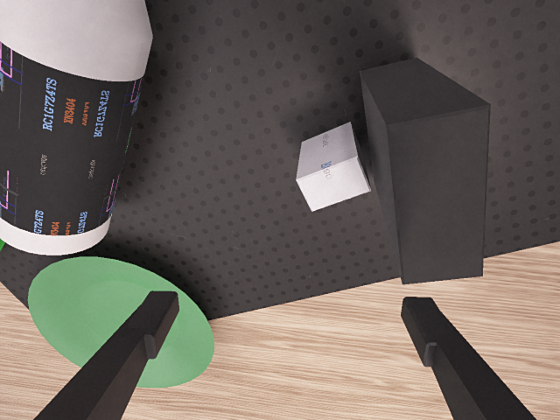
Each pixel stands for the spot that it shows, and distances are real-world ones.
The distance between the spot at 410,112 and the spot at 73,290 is 28.6 cm.
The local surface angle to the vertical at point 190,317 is 69 deg.
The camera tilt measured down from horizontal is 58 deg.
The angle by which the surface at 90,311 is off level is 0 deg.
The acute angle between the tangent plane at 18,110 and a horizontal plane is 5 deg.
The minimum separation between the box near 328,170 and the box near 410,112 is 0.5 cm.
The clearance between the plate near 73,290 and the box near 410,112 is 15.4 cm.
